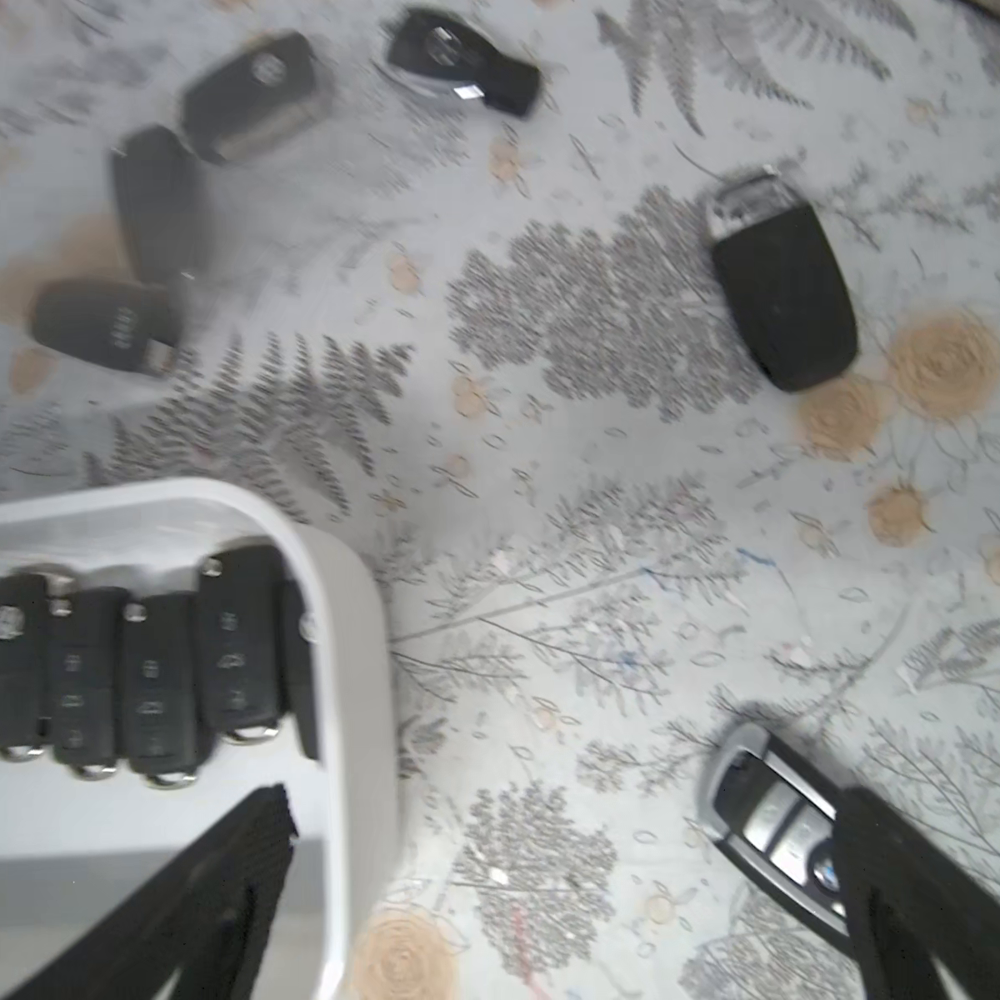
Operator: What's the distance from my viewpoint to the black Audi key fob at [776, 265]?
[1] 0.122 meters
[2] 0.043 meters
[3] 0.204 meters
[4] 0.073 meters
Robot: 3
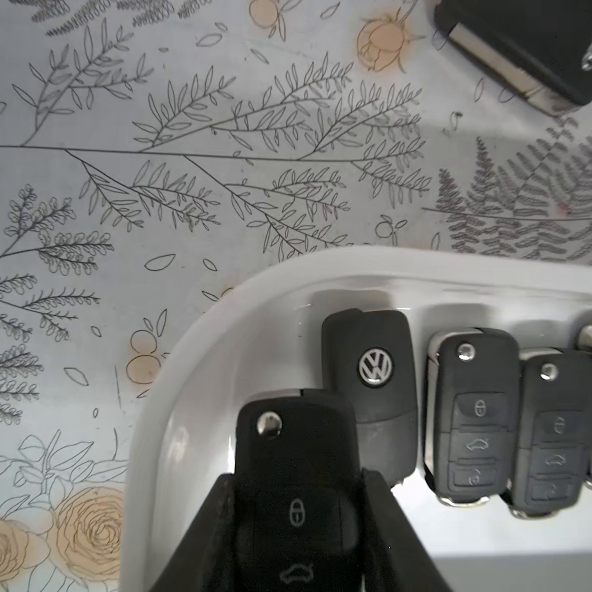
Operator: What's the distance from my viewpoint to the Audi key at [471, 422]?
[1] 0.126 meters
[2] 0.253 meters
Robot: 1
